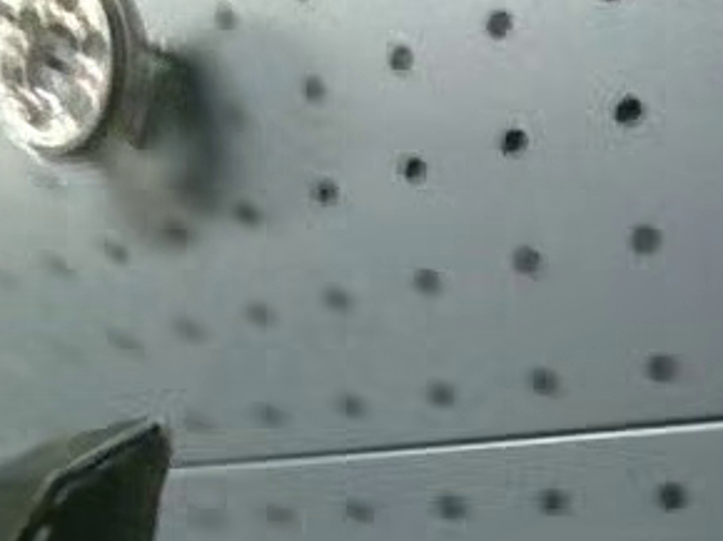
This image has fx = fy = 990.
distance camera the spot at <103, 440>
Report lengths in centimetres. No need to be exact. Approx. 9 centimetres.
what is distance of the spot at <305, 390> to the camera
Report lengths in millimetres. Approx. 240 millimetres.
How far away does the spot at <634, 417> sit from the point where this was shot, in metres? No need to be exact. Approx. 0.19 metres.
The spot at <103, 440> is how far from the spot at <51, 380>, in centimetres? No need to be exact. Approx. 22 centimetres.
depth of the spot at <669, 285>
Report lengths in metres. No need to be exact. Approx. 0.19 metres.
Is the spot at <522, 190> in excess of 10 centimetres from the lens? Yes.
